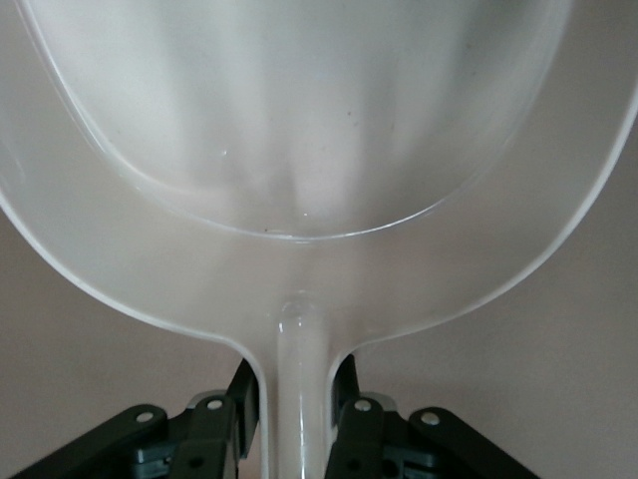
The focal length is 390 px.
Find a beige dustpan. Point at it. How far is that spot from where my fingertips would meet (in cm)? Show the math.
Where the fingertips would meet: pixel (297, 390), depth ≈ 16.4 cm
Beige dustpan: pixel (299, 121), depth ≈ 16.2 cm
Forward = object depth − fingertip depth = 16.2 − 16.4 = -0.2 cm
Right of the fingertips ≈ 0.1 cm
Down from the fingertips ≈ -11.4 cm
Total distance = √(forward² + right² + down²) = √((-0.2)² + 0.1² + (-11.4)²) = 11.4 cm
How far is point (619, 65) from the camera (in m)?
0.119
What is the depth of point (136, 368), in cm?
22.8
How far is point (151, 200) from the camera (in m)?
0.173
